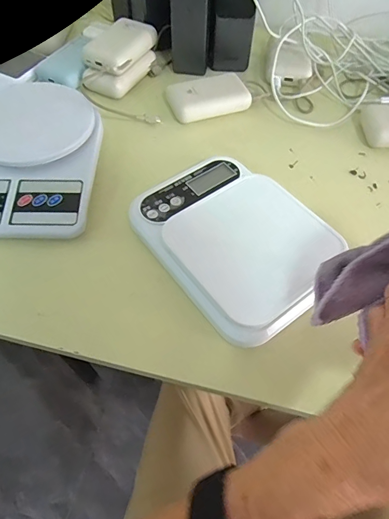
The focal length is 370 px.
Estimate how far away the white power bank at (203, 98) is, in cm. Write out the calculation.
Edge pixels: (169, 107), (248, 89)
Physical size: about 10.6 cm
Size in pixels = sqrt((248 - 169)^2 + (107 - 89)^2) = 81 px
Distance = focal length * physical size / size in pixels = 370 * 10.6 / 81 = 48.4 cm
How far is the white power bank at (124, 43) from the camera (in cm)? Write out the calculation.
Edge pixels: (92, 68), (147, 24)
Physical size: about 9.6 cm
Size in pixels = sqrt((147 - 92)^2 + (68 - 24)^2) = 70 px
Distance = focal length * physical size / size in pixels = 370 * 9.6 / 70 = 50.7 cm
